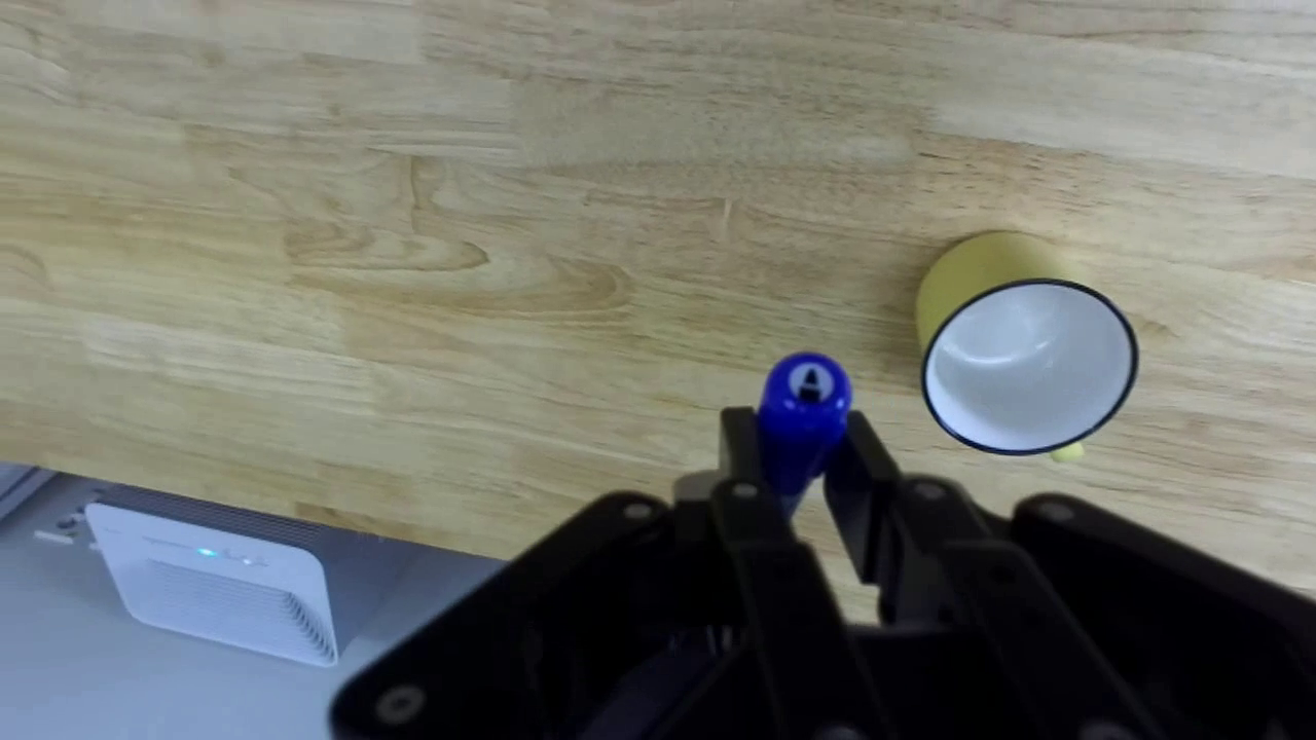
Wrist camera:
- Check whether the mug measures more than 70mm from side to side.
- yes
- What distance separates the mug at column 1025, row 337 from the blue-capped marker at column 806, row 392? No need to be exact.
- 324mm
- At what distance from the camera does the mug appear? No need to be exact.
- 422mm
